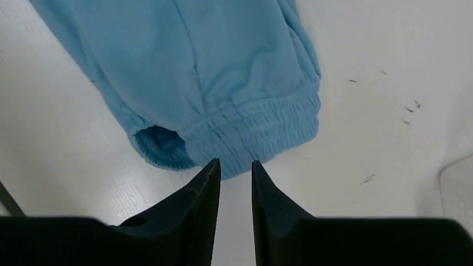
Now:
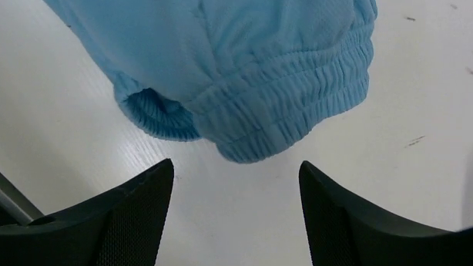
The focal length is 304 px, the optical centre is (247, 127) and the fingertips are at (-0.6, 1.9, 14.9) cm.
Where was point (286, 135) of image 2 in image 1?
[254, 157]
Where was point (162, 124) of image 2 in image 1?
[159, 156]
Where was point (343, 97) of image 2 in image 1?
[298, 133]
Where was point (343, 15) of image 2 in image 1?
[293, 75]
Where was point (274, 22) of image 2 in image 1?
[245, 79]
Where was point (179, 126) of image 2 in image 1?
[172, 159]
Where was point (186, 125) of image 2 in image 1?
[178, 158]
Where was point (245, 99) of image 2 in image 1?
[224, 130]
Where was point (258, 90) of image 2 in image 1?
[234, 124]
